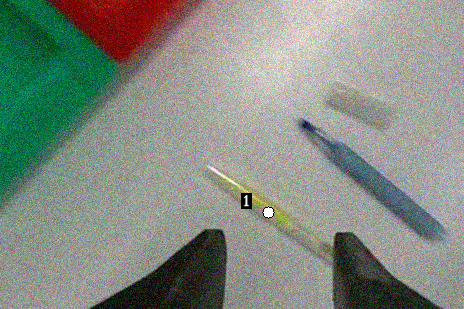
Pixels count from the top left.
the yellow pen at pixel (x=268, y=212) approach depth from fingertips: 10cm
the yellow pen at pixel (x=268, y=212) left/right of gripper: Left
